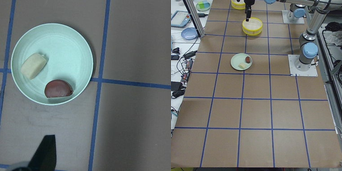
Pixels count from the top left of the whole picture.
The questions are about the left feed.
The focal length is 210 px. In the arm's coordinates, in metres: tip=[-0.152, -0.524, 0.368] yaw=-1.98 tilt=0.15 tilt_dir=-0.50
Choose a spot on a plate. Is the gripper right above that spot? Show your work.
Plate: at (60, 41)
Spot straight below the gripper: (104, 93)
Offset right in the picture ≈ -0.112 m
Offset up in the picture ≈ 0.133 m
Picture right, in the arm's axes = (cos(yaw), sin(yaw)) = (cos(-1.98), sin(-1.98)) = (-0.398, -0.917)
Picture up, in the arm's axes = (-sin(yaw), cos(yaw)) = (0.917, -0.398)
Move = offset right · picture right + offset up · picture up = -0.112 · (-0.398, -0.917) + 0.133 · (0.917, -0.398) = (0.167, 0.050) m
Target = tip + move = (-0.152, -0.524) + (0.167, 0.050) = (0.015, -0.474) m
Length of the move = √(0.167² + 0.050²) = 0.174 m
Lined up (within 0.02 m)? 0.174 ≥ 0.02, so no
